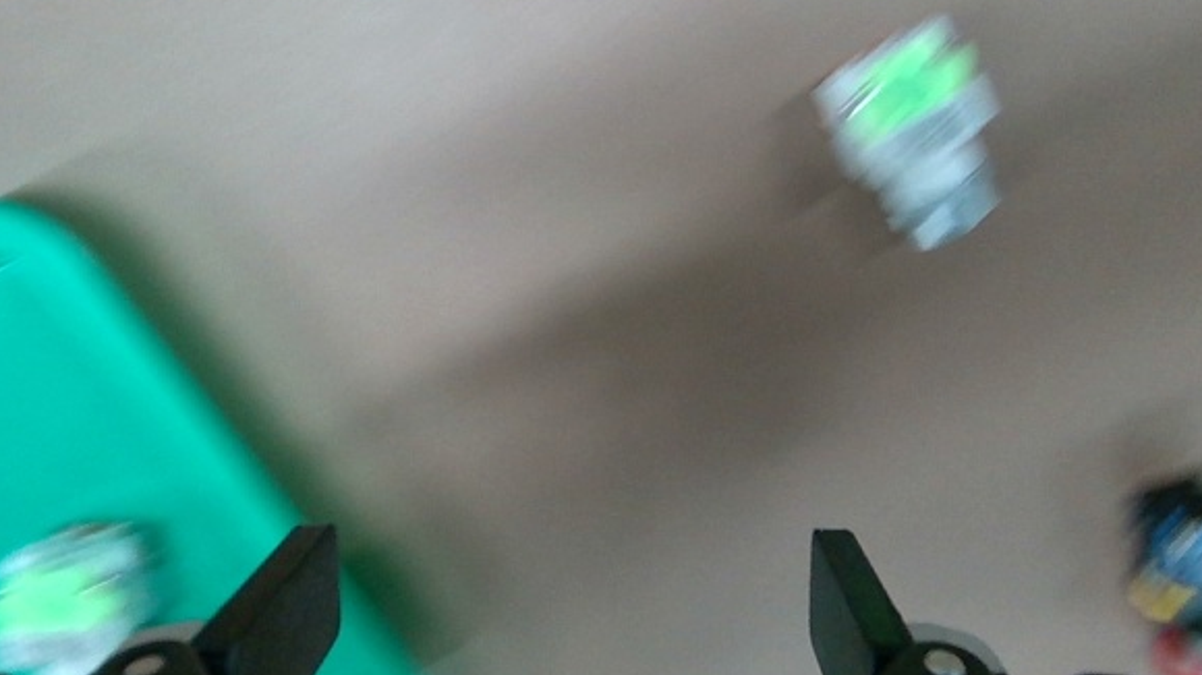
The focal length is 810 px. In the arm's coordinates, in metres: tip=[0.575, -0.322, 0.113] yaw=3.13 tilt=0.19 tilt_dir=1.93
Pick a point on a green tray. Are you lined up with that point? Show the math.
Green tray: at (90, 425)
Where the gripper would land: (573, 330)
Gap right in the picture ~ -0.166 m
Gap up in the picture ~ -0.025 m
Picture right, in the arm's axes = (cos(yaw), sin(yaw)) = (cos(3.13), sin(3.13)) = (-1.000, 0.012)
Picture up, in the arm's axes = (-sin(yaw), cos(yaw)) = (-0.012, -1.000)
Move = gap right * picture right + gap up * picture up = -0.166 * (-1.000, 0.012) + (-0.025) * (-0.012, -1.000) = (0.166, 0.023) m
Goal = tip + move = (0.575, -0.322) + (0.166, 0.023) = (0.741, -0.299) m
Length of the move = sqrt(0.166**2 + 0.023**2) = 0.168 m
Lined up (within 0.02 m)? 0.168 >= 0.02, so no
